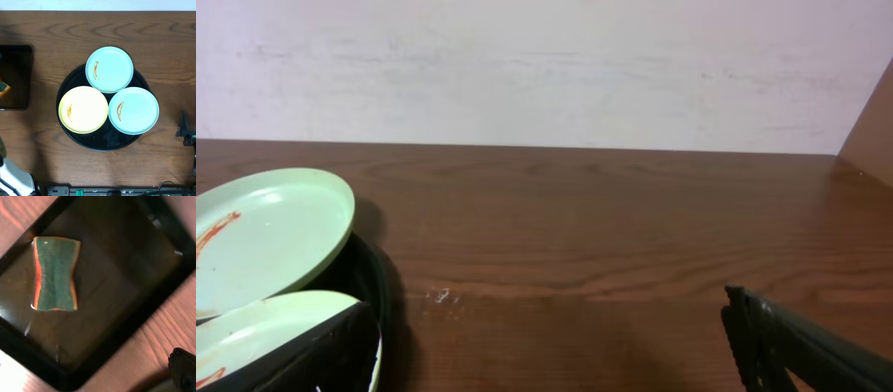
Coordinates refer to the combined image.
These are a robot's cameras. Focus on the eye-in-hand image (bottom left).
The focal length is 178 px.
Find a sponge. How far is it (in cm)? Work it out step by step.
Pixel: (55, 274)
Endpoints: (54, 310), (56, 236)
Apparent size = √((56 − 54)² + (310 − 236)²) = 74 px
Real size ≈ 9.0 cm
Depth = focal length × real size / apparent size = 178 × 9.0 / 74 = 21.6 cm
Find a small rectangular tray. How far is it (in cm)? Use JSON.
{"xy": [147, 299], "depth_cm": 27.2}
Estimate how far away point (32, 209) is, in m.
0.22
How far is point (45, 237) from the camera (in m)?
0.22
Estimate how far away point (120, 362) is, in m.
0.29
